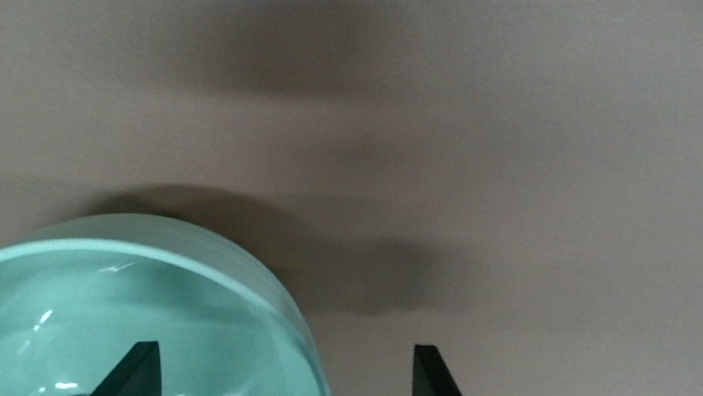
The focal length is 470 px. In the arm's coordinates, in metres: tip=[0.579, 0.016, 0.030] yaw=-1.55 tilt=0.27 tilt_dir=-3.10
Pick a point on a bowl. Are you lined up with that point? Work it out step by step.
Bowl: at (36, 318)
Going straight down, the gripper lands at: (294, 304)
Offset right in the image ≈ -0.095 m
Offset up in the image ≈ 0.008 m (measured in the arm's xy plane; from this camera angle, the point appears below the landing spot)
Image right, in the arm's axes = (cos(yaw), sin(yaw)) = (cos(-1.55), sin(-1.55)) = (0.021, -1.000)
Image up, in the arm's axes = (-sin(yaw), cos(yaw)) = (1.000, 0.021)
Move = offset right × image right + offset up × image up = -0.095 × (0.021, -1.000) + 0.008 × (1.000, 0.021) = (0.006, 0.095) m
New position = tip + move = (0.579, 0.016) + (0.006, 0.095) = (0.585, 0.111) m
Distance to move = √(0.006² + 0.095²) = 0.095 m
Lined up (within 0.02 m)? 0.095 ≥ 0.02, so no
